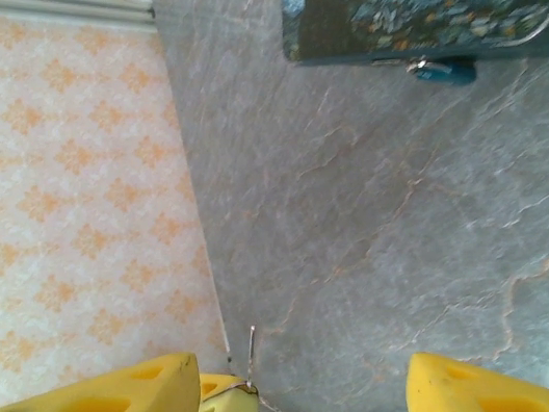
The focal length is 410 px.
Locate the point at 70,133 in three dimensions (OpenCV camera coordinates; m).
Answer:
(-0.341, -0.120, 0.703)

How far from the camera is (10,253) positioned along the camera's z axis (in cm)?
63.1

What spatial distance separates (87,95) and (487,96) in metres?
0.681

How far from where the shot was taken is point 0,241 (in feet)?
2.059

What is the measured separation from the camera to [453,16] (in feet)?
0.539

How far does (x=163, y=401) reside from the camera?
72 millimetres

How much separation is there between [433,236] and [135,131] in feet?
2.028

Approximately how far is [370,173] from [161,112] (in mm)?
565

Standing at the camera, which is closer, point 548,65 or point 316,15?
point 548,65

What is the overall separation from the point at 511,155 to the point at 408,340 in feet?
0.542

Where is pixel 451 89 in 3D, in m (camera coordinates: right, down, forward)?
(0.112, -0.073, 0.250)

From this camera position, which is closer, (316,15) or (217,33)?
(316,15)

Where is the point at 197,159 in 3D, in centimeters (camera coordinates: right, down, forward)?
(-12.0, -7.2, 64.9)

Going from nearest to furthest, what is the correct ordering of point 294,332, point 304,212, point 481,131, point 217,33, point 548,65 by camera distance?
point 548,65, point 481,131, point 304,212, point 294,332, point 217,33

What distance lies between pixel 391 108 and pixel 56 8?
2.190ft

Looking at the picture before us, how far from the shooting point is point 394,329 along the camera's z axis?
324 millimetres

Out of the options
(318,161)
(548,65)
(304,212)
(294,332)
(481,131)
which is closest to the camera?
(548,65)

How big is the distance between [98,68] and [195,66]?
0.832 ft

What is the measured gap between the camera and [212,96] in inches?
22.13

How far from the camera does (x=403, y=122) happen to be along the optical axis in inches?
11.28

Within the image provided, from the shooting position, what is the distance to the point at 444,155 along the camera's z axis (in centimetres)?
26.2

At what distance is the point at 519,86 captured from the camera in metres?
0.215

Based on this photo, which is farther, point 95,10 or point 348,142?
point 95,10
